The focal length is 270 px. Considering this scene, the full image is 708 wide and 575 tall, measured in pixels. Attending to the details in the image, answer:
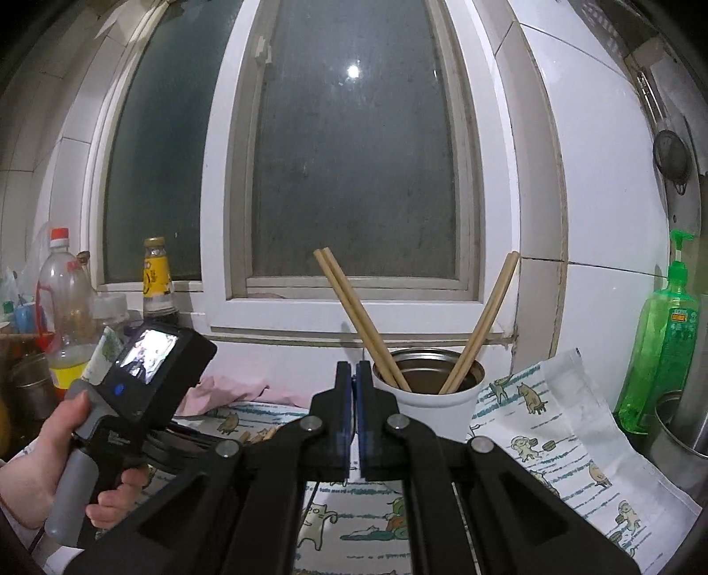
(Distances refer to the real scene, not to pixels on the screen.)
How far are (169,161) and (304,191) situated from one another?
0.902 feet

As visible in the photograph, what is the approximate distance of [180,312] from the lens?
1.175 ft

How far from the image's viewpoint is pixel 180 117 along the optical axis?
1.067ft

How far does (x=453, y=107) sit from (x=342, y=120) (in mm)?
154

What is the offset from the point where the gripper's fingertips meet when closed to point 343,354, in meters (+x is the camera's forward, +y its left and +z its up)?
(0.195, 0.012, -0.032)

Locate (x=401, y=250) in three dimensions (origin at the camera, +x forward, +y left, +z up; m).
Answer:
(0.324, -0.061, 0.058)

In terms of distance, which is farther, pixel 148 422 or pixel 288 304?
pixel 288 304

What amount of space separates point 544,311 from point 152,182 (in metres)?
0.618

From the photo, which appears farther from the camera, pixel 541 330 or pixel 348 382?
pixel 541 330

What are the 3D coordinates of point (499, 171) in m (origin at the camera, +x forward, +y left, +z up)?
(0.273, -0.183, 0.157)

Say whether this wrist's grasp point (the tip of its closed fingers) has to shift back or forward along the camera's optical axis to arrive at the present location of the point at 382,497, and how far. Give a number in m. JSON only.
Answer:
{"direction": "forward", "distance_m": 0.058}

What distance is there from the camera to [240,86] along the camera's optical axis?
28.3cm

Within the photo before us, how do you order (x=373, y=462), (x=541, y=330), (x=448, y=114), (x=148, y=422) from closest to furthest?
(x=373, y=462)
(x=148, y=422)
(x=541, y=330)
(x=448, y=114)

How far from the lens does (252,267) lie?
34.5 cm

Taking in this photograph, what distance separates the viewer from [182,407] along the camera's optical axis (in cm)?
26.7

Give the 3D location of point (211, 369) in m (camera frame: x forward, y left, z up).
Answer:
(0.345, 0.204, -0.104)

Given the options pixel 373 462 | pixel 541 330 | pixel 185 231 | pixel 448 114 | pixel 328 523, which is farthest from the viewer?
pixel 185 231

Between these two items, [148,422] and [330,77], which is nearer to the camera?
[148,422]

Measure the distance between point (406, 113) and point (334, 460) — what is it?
0.374 meters

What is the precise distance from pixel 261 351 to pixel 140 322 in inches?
8.09

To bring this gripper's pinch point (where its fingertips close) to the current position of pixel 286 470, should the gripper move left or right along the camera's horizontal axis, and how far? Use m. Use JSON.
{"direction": "left", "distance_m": 0.018}

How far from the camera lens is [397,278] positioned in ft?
1.088

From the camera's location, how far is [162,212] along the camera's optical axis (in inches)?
14.30

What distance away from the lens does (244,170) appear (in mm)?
319

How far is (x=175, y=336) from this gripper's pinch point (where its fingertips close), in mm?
123

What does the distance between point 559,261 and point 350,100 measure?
322 millimetres

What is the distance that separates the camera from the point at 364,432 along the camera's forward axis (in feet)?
0.255
